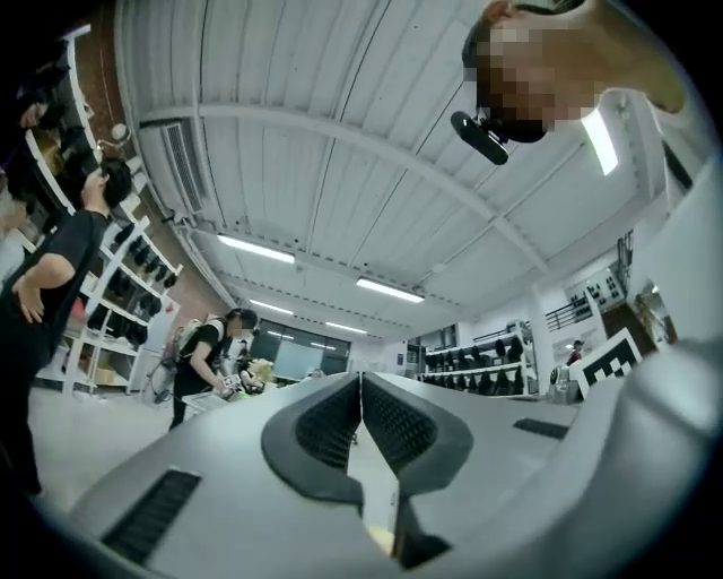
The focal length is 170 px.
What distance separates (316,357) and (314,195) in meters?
4.460

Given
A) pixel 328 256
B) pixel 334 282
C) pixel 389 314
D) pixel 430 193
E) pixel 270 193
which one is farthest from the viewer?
pixel 389 314

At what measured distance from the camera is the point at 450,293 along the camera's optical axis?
3.192 meters

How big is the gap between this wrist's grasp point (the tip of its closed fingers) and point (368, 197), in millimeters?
1988

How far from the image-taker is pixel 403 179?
5.023ft

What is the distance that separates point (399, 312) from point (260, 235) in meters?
3.489

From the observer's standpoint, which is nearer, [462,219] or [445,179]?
[445,179]

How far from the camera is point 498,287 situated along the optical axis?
9.119 ft

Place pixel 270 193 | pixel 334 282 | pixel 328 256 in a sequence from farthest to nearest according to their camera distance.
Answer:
pixel 334 282, pixel 328 256, pixel 270 193

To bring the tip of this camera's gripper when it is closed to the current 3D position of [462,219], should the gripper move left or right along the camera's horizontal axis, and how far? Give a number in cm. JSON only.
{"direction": "right", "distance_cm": 122.6}

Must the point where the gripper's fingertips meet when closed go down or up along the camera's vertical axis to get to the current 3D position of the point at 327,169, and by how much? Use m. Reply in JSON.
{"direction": "up", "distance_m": 1.292}

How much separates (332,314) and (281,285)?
1.533 metres

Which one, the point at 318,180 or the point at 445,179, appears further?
the point at 318,180

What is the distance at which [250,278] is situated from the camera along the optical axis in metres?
3.849

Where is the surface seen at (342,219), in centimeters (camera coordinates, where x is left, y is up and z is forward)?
(21.7, 89.4, 210.2)

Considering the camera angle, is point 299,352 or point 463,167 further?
point 299,352

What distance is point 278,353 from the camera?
4.730 metres

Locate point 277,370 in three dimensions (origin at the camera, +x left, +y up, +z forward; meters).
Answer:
(2.484, -2.444, 4.592)

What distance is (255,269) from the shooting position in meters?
3.454

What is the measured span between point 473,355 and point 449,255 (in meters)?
1.639

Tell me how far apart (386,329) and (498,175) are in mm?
4403

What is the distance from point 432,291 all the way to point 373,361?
2.888m

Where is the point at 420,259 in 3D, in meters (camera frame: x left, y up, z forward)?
(-0.938, 0.460, 2.524)

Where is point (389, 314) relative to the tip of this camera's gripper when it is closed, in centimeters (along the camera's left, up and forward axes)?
(-77.3, -62.7, 436.8)

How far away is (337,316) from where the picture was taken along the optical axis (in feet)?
15.127

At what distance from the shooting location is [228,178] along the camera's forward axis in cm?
161.6

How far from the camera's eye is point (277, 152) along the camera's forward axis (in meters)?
1.382
